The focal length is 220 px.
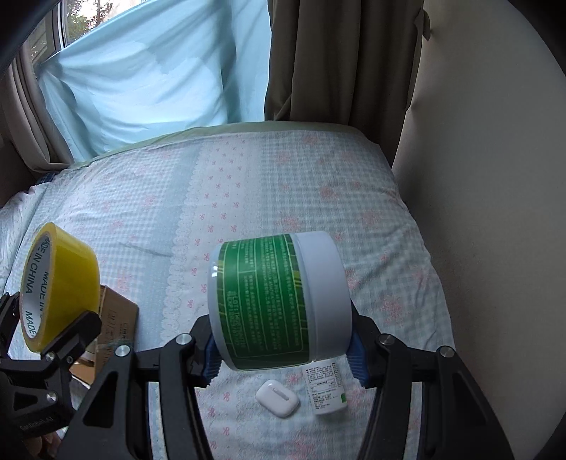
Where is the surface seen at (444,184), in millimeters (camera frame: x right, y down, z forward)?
(446, -160, 462)

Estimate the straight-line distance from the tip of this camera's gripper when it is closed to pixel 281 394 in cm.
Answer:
21.5

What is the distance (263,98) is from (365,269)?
799mm

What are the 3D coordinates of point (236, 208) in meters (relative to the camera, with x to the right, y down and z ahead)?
(-0.098, -0.070, 0.444)

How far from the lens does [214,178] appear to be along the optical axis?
0.495 meters

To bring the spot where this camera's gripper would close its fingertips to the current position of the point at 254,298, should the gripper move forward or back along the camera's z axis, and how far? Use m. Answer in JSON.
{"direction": "back", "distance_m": 0.052}

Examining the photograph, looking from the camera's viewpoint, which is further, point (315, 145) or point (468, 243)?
point (315, 145)

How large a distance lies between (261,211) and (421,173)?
1.720ft

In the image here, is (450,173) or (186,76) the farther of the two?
(186,76)

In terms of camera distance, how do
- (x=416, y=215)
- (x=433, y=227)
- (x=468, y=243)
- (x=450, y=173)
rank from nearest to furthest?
(x=468, y=243)
(x=450, y=173)
(x=433, y=227)
(x=416, y=215)

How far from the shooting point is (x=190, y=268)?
0.376 m

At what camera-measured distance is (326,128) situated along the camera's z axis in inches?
23.78

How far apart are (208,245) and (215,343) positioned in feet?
1.124

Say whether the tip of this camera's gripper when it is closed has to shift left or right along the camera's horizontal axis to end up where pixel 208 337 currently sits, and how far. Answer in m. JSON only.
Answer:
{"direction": "left", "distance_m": 0.032}

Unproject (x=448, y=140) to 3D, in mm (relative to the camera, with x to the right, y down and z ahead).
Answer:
(445, -274, 409)

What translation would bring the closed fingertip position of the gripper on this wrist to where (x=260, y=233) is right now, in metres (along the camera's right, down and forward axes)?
(-0.044, -0.053, 0.282)

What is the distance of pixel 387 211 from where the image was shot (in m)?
0.442

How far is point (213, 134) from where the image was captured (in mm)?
604

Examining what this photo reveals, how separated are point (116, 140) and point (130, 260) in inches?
37.52

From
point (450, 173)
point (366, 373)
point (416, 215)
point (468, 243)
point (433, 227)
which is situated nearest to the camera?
point (366, 373)

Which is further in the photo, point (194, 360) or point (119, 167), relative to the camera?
point (119, 167)

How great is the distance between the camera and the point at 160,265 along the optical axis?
379mm

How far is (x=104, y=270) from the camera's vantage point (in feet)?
1.208

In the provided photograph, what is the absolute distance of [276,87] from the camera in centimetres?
58.1

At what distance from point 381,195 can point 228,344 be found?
1.599 feet

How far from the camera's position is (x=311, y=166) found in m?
0.507
